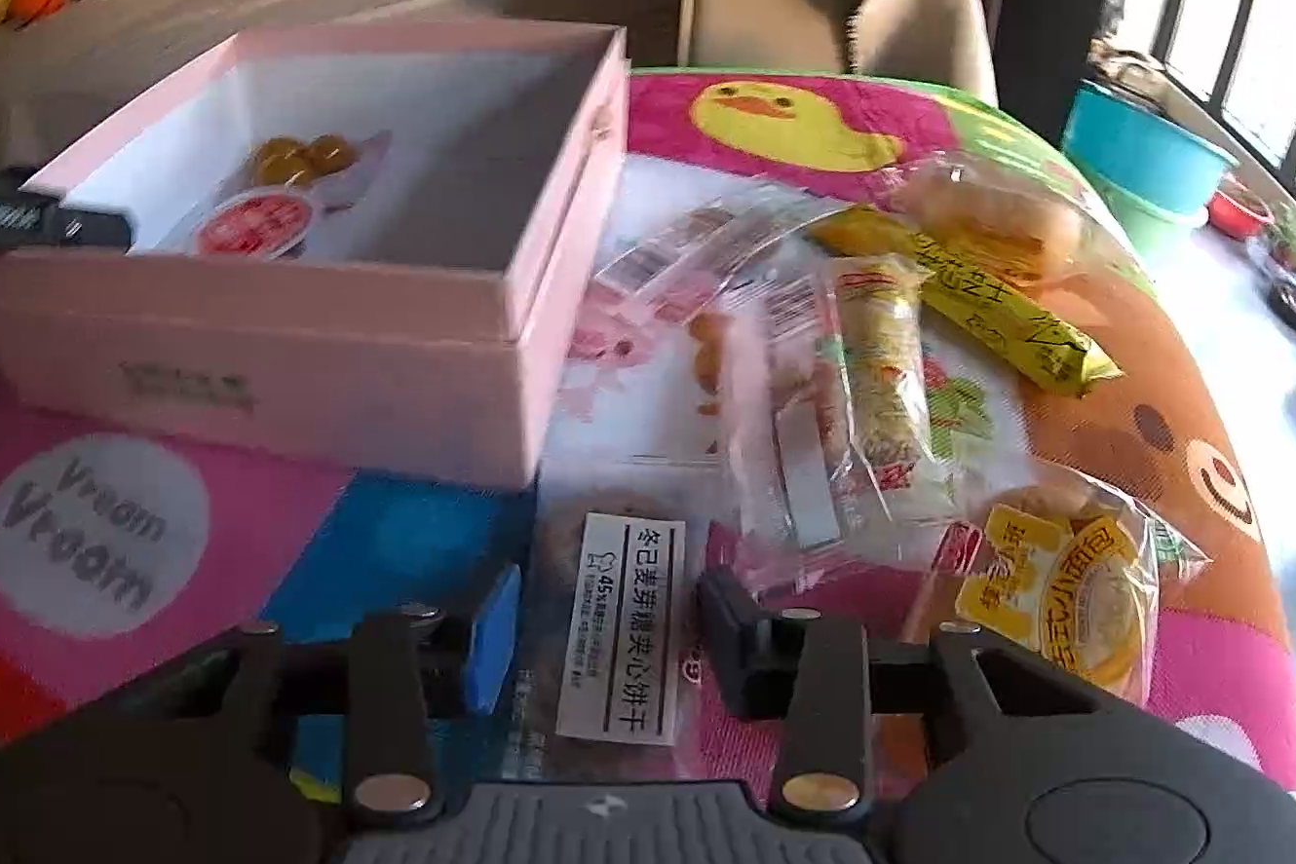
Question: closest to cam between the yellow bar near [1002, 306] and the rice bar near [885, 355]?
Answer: the rice bar

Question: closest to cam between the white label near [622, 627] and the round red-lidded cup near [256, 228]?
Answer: the white label

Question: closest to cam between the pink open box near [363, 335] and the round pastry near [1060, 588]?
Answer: the round pastry

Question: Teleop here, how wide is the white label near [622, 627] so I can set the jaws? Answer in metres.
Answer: roughly 0.026 m

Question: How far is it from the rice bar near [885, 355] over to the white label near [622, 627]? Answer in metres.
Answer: 0.109 m

